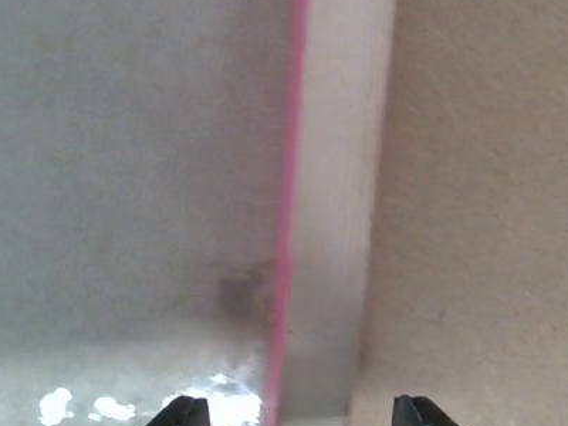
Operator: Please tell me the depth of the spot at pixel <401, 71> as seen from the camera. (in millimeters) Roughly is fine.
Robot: around 107 millimeters
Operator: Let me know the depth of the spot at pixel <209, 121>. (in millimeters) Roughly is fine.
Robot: around 108 millimeters
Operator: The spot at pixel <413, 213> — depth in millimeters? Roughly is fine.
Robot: around 112 millimeters
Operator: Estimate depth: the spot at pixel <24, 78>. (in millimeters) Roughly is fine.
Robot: around 103 millimeters
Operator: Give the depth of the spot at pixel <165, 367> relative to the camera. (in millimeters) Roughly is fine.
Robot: around 116 millimeters
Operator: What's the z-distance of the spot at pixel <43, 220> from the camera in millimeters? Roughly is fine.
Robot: around 108 millimeters
